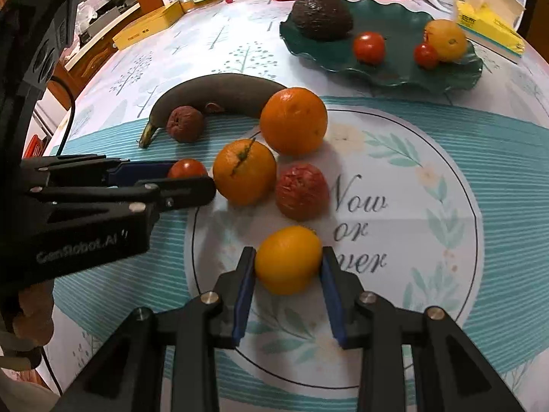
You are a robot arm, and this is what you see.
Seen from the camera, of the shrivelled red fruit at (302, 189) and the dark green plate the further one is the dark green plate.
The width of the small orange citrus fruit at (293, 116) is 4 cm.
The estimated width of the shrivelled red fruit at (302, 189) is 3 cm.
